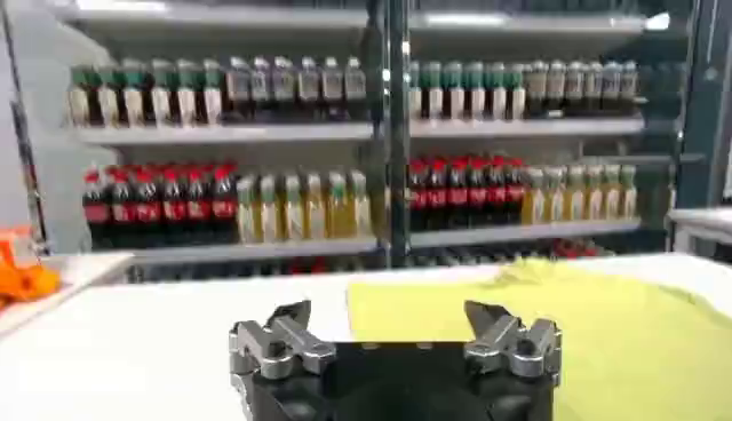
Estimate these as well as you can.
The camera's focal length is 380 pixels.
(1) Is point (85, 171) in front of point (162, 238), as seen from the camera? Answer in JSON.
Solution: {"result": false}
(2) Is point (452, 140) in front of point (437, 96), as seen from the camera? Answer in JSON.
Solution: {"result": false}
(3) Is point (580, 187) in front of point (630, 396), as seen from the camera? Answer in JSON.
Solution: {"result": false}
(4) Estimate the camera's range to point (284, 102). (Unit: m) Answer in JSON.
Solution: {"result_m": 1.18}
